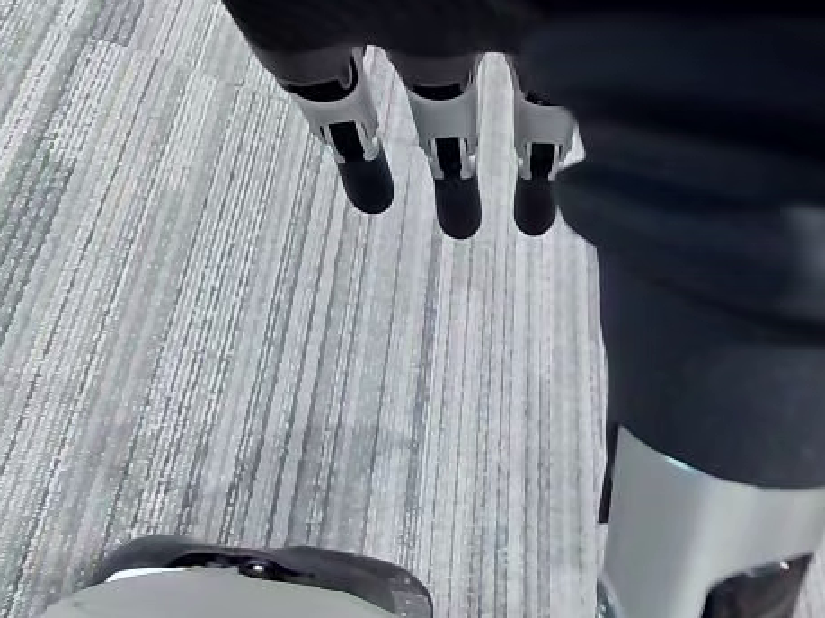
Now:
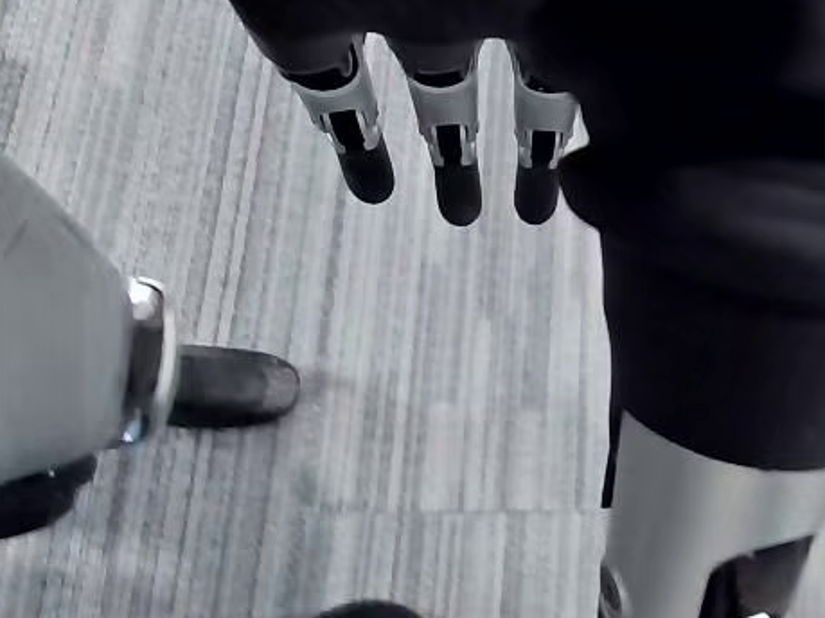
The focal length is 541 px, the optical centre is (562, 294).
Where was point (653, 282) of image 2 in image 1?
on the gripper
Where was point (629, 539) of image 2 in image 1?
on the gripper
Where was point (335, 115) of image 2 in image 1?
on the gripper
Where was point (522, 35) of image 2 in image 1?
on the gripper
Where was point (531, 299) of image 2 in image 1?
hidden
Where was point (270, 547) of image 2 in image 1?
out of view
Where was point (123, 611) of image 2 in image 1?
out of view
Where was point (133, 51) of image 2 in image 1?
[199, 149]
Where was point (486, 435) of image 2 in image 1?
out of view
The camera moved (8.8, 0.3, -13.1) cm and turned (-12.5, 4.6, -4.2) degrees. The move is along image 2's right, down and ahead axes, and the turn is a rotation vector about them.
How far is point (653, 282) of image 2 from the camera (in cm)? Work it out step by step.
Match in image 1: it moves with the camera, so can't triangulate
Depth: about 6.1 cm
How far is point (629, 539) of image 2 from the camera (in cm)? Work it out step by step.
Match in image 1: it moves with the camera, so can't triangulate
Depth: about 8.4 cm
